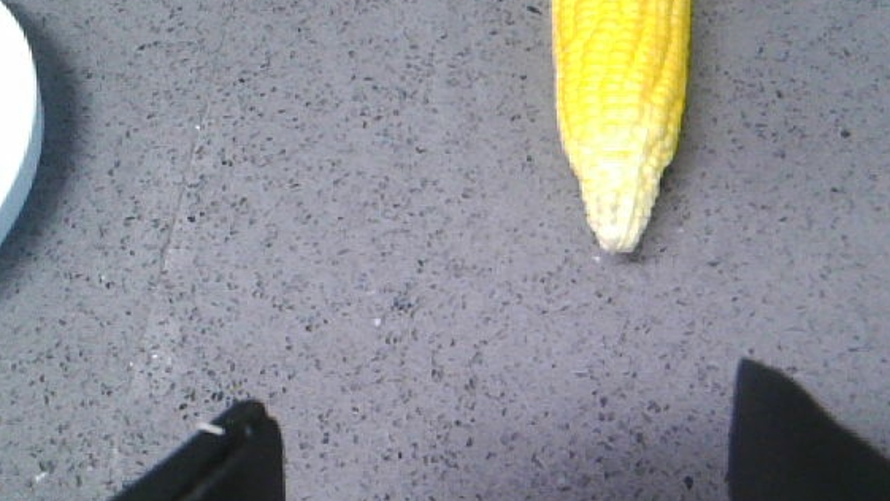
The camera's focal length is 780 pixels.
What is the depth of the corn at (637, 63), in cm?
25.8
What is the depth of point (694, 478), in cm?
23.3
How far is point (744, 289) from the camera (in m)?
0.26
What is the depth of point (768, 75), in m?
0.30
